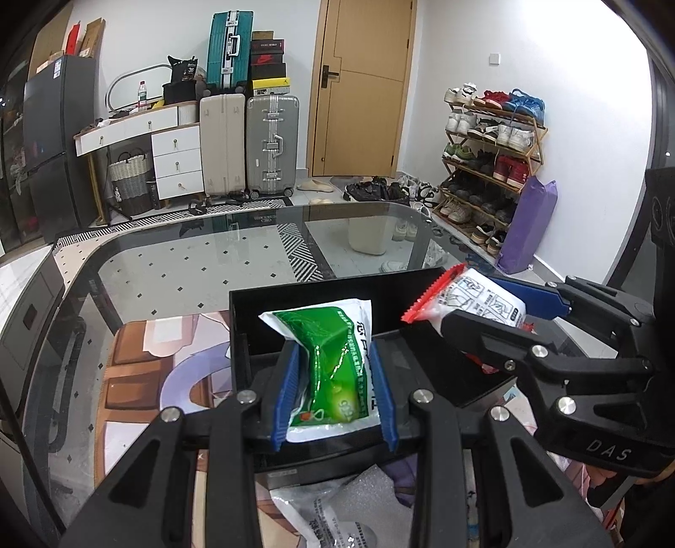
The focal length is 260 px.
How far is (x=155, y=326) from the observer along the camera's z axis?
0.22 m

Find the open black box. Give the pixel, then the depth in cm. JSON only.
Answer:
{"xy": [312, 295], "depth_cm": 18.8}

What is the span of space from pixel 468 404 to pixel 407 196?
1095mm

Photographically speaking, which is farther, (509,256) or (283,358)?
(509,256)

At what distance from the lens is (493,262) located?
1.32 metres

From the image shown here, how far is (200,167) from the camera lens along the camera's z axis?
1.45 m

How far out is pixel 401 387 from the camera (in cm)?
8.5

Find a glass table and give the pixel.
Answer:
(168,270)

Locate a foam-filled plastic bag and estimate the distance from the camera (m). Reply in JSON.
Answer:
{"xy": [337, 502], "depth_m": 0.104}

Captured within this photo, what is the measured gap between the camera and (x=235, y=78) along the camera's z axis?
3.916 feet

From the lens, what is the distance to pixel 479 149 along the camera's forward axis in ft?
4.57

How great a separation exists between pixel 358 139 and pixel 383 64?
0.83 metres

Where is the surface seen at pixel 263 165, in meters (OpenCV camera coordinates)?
(-0.489, -0.781, 1.584)

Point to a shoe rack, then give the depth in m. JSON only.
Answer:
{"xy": [490, 151], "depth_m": 1.316}

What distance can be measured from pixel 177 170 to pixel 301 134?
1.11 m

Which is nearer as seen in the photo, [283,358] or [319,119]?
[283,358]

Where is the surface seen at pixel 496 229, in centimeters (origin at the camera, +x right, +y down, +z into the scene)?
(100.5, -32.0, 138.2)

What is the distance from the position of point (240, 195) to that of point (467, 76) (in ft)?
6.53

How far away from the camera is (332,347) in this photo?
0.12 m

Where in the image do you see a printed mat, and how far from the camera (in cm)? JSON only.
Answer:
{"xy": [139, 363], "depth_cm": 18.1}

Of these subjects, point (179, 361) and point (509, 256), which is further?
point (509, 256)

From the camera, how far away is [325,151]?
7.107 feet
